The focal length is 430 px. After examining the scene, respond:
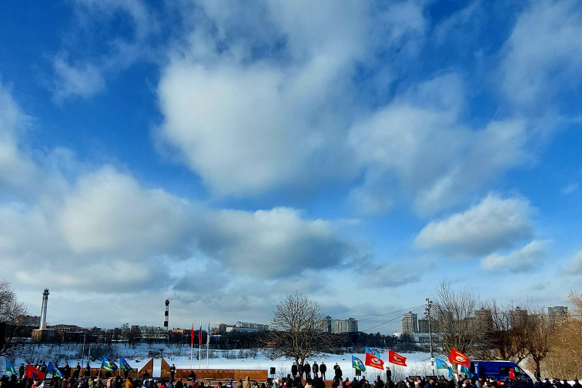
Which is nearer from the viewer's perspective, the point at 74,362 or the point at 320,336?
the point at 320,336

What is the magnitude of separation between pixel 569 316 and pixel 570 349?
324 centimetres

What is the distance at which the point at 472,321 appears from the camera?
1865 inches

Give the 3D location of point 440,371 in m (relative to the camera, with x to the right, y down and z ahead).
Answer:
(19.56, 23.28, 56.13)

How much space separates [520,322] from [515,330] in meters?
2.12

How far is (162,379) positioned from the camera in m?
28.3

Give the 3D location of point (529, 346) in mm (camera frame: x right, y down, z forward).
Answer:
(24139, 15470, 43823)

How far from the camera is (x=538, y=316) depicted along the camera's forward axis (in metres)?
49.7

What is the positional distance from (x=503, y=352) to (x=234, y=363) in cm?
4231

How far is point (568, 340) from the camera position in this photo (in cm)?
4203

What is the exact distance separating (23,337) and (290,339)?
4928cm

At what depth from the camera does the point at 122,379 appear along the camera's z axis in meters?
25.6

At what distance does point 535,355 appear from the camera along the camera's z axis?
141 feet

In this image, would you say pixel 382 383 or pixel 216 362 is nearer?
pixel 382 383

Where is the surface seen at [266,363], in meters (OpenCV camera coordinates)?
(-4.30, 29.93, 74.66)

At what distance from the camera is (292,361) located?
78871 millimetres

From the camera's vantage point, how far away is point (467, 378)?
2675 centimetres

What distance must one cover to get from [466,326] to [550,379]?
9.93 meters

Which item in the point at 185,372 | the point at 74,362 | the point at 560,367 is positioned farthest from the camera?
the point at 74,362

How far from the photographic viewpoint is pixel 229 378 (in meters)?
37.4

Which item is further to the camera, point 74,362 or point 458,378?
point 74,362

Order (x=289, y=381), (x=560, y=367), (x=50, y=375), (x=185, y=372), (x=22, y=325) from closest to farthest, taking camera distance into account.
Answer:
(x=289, y=381) → (x=50, y=375) → (x=185, y=372) → (x=560, y=367) → (x=22, y=325)

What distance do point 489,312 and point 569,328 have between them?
909cm
